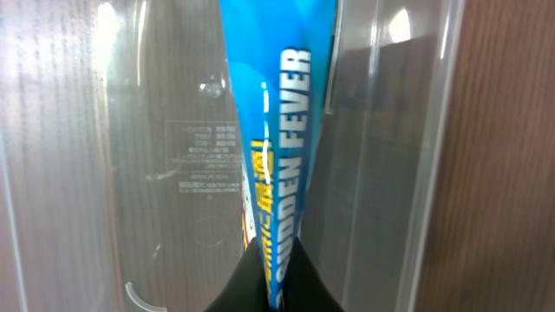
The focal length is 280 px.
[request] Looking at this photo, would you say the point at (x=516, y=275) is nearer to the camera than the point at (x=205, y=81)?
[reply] no
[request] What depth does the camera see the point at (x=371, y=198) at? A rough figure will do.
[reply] Its depth is about 19 centimetres.
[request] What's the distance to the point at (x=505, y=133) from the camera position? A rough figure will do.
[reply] That's 20 centimetres.
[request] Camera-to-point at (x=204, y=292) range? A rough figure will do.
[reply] Around 18 centimetres.
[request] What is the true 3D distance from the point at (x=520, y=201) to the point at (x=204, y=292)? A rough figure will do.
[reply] Looks like 24 centimetres.
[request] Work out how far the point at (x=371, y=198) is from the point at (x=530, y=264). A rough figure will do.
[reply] Roughly 16 centimetres.
